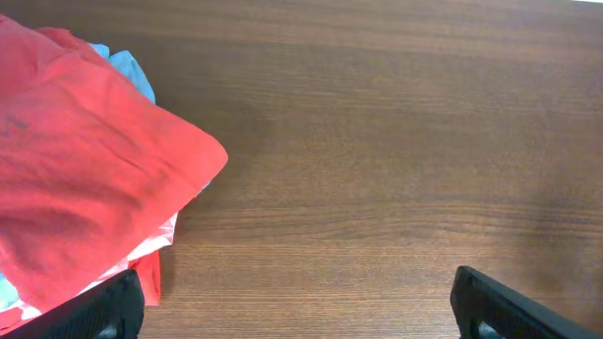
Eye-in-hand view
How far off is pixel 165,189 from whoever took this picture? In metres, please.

Approximately 0.251 metres.

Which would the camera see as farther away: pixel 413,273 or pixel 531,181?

That's pixel 531,181.

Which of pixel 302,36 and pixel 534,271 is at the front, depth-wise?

Looks like pixel 534,271.

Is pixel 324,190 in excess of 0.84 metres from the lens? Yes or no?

No

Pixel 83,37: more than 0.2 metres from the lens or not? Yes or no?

Yes

